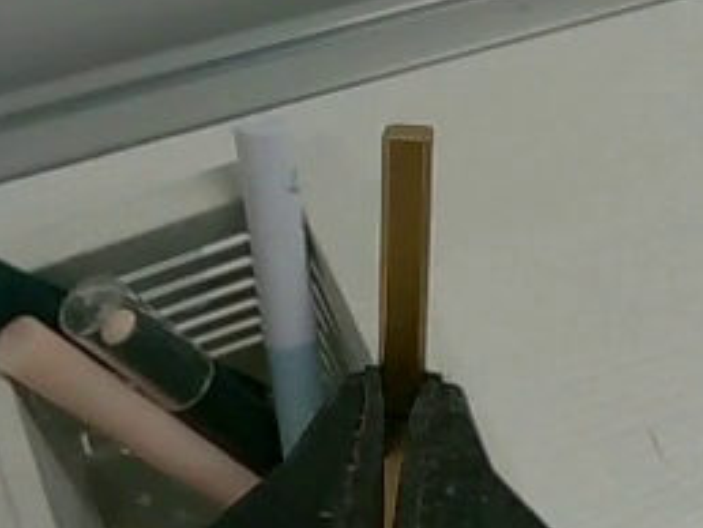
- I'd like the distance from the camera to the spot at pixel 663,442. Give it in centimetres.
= 36.1
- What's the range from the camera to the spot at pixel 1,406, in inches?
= 9.2
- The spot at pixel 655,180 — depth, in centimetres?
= 40.8
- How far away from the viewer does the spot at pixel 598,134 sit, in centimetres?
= 41.8
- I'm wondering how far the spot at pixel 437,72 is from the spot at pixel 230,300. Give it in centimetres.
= 19.7
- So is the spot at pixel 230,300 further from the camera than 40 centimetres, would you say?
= No.
